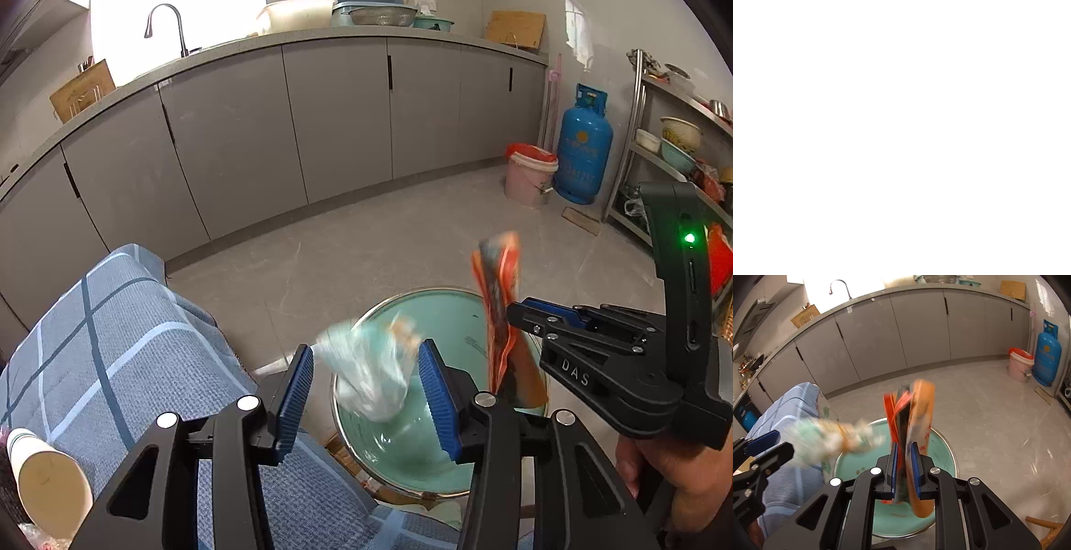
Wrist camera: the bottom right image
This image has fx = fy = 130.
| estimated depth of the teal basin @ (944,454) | 20.3 centimeters. |
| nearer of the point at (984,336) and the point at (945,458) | The point at (945,458). |
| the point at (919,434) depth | 10.6 centimeters. |
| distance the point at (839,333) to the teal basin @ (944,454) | 102.2 centimeters. |
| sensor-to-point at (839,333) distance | 75.6 centimeters. |
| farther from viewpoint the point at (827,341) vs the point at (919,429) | The point at (827,341). |
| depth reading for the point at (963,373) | 98.7 centimeters. |
